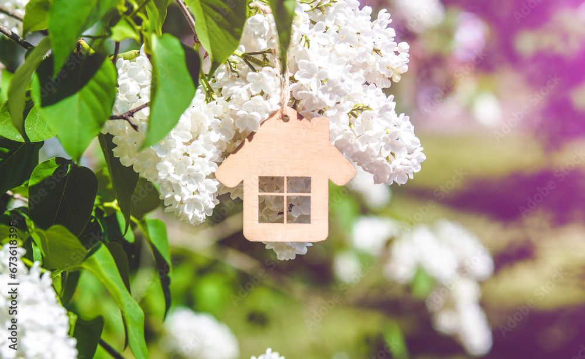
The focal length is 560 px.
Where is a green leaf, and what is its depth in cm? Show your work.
Pixel: (167, 87)
Edge pixels: (157, 142), (171, 35)
Span in pixels = sqrt((171 - 157)^2 + (142 - 35)^2) = 108 px
True span ≈ 5.6 cm
Depth = focal length * true span / span in pixels = 560 * 5.6 / 108 = 29.0 cm
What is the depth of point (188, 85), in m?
0.30
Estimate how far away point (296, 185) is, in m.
0.39
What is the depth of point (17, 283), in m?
0.32
